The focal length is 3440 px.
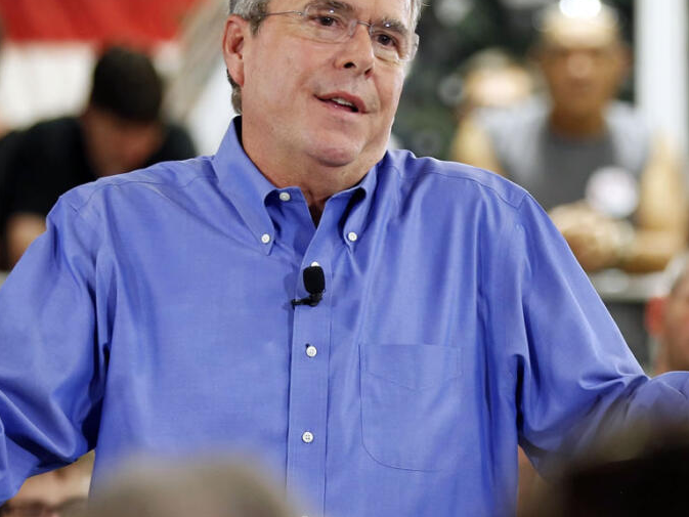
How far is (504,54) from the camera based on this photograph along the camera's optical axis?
14490mm

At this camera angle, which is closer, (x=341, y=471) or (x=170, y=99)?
(x=341, y=471)

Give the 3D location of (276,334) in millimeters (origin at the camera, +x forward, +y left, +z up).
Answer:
(4510, 89, -99)

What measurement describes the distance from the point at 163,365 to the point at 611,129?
5929mm

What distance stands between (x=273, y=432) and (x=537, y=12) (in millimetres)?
10614

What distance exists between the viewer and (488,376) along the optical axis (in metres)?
4.67

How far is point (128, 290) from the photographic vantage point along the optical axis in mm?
4589

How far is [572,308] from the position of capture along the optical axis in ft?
15.2

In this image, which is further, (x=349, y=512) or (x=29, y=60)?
(x=29, y=60)

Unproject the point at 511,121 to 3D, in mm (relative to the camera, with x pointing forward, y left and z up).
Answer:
(10355, -502, 413)

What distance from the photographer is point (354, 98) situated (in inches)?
186

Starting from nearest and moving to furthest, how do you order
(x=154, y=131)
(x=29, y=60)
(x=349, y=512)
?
(x=349, y=512) → (x=154, y=131) → (x=29, y=60)

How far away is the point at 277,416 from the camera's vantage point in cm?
443

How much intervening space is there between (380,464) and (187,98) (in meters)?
6.25

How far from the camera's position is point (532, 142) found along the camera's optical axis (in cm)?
1023

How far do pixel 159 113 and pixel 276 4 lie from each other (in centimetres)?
462

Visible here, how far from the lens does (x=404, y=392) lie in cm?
447

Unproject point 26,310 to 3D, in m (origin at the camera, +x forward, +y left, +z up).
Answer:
(4.51, 0.42, -0.07)

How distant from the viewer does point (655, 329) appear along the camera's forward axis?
8789mm

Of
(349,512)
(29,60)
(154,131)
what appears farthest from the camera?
(29,60)

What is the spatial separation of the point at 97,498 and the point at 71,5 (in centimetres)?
1305

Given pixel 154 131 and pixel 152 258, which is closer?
pixel 152 258

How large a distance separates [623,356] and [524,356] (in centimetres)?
17
